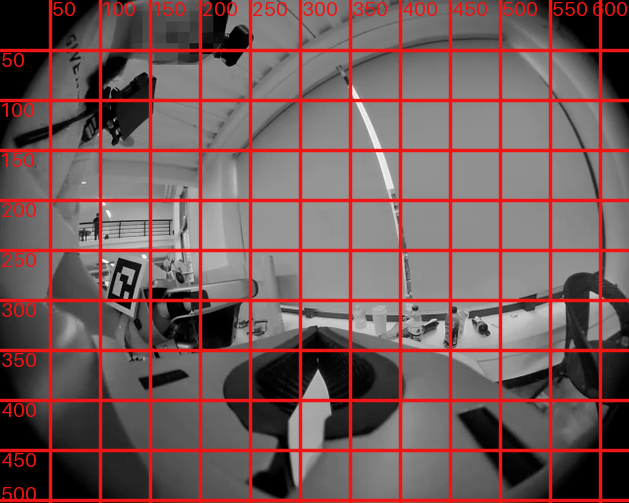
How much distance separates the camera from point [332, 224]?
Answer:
About 109.9 centimeters.
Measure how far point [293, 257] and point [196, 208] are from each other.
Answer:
About 277.9 centimeters.
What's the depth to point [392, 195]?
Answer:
About 84.0 centimeters.
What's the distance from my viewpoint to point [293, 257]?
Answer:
About 135.1 centimeters.
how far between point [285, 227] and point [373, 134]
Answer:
About 106.5 centimeters.
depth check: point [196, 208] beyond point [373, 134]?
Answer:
Yes.
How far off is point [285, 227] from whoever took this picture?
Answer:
About 138.0 centimeters.
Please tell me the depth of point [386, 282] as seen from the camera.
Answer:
About 90.6 centimeters.
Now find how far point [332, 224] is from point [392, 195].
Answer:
About 46.3 centimeters.
